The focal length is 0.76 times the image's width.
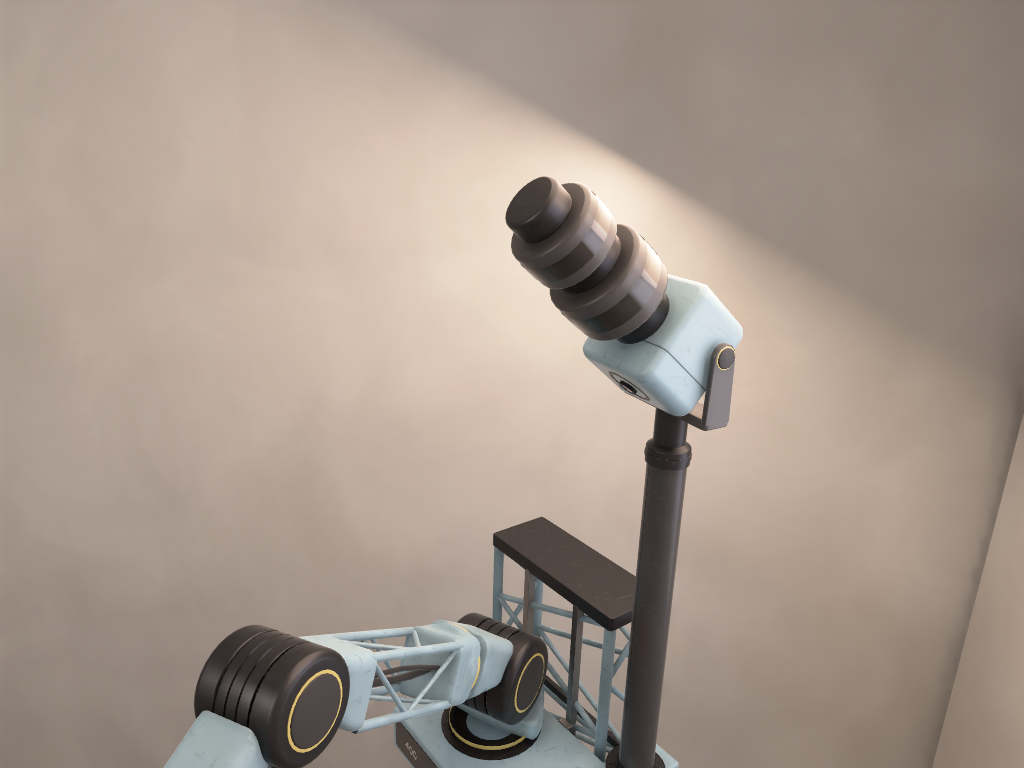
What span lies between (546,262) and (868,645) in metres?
1.32

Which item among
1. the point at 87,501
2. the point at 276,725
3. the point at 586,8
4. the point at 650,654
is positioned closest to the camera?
the point at 276,725

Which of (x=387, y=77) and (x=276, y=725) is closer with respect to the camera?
(x=276, y=725)

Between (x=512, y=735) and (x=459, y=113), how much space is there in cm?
107.6

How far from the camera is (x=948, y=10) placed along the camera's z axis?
1282mm

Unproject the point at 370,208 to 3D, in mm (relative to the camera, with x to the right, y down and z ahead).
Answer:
(-275, -341, 1523)

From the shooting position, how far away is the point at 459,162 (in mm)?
1471

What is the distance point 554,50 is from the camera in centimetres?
138.6

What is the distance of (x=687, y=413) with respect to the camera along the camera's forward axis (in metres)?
0.91

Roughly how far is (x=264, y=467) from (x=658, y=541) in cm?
103.5

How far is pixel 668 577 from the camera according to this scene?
104.0cm

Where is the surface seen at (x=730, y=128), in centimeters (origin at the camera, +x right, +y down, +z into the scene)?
(38.6, -45.2, 138.5)

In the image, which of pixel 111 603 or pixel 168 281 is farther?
pixel 111 603

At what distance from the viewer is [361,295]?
1582mm

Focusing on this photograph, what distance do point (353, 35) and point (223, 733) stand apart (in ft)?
3.90

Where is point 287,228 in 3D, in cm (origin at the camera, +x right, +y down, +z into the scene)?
(-44.7, -31.0, 156.0)

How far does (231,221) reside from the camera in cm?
157.2

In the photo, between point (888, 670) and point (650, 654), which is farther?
point (888, 670)

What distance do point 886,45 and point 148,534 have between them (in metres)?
1.83

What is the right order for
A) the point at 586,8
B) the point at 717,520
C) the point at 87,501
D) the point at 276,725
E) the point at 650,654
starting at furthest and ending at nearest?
the point at 87,501
the point at 717,520
the point at 586,8
the point at 650,654
the point at 276,725

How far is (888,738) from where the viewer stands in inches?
68.18

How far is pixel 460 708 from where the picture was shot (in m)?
1.27

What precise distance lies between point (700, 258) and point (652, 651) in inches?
28.90
